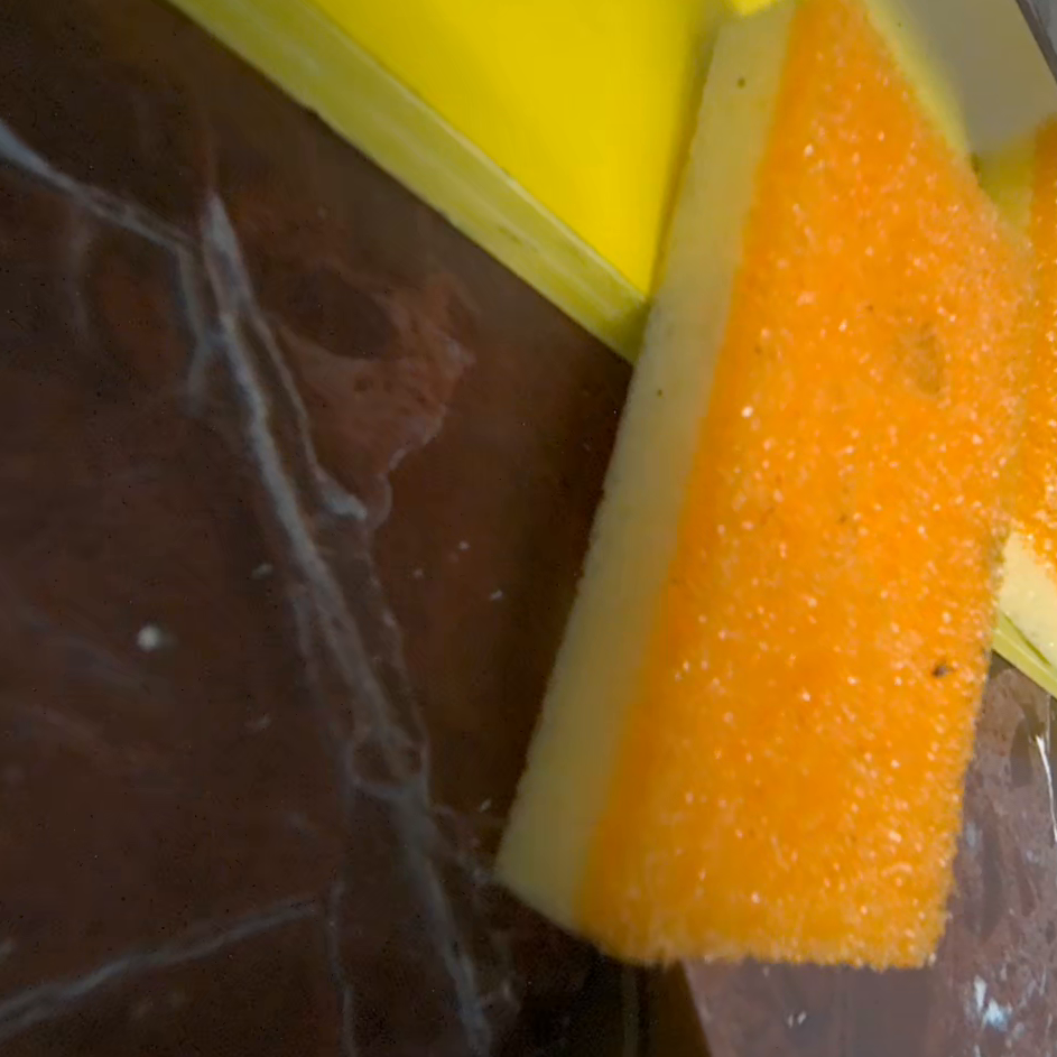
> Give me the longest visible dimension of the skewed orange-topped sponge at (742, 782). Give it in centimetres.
Best guess, 11.9 centimetres.
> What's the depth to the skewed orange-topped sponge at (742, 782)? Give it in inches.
It's 3.4 inches away.
